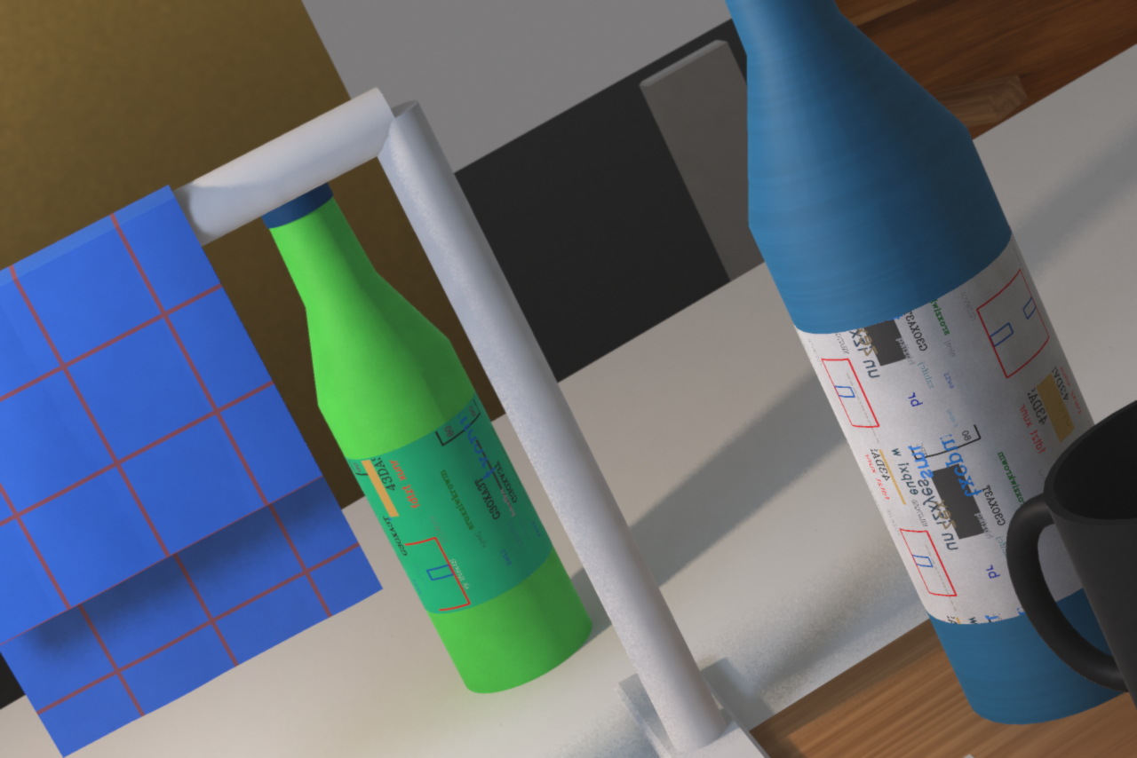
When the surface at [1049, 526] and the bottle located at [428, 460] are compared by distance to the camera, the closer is the surface at [1049, 526].
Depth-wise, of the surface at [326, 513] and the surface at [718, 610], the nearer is the surface at [326, 513].
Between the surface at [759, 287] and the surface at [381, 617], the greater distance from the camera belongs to the surface at [759, 287].
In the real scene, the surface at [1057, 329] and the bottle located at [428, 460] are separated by 0.308 metres, point to point.
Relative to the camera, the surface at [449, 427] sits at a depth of 1.065 metres.
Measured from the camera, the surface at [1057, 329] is 1.187 metres away.
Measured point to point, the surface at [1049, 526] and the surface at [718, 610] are 0.252 metres apart.
